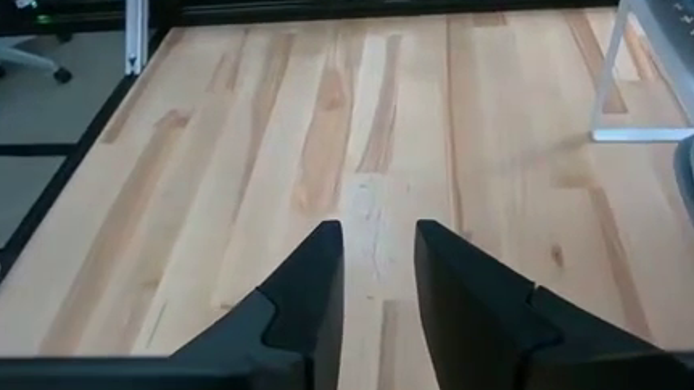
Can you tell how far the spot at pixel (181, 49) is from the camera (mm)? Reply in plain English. The depth is 671 millimeters.
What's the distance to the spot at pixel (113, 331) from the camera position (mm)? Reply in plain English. 396 millimeters or so.
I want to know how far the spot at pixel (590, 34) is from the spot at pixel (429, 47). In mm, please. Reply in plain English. Around 184 millimeters.
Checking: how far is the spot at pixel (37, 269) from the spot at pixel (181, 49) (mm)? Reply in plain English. They're about 344 millimeters apart.
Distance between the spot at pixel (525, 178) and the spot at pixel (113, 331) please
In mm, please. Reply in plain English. They're about 354 millimeters apart.
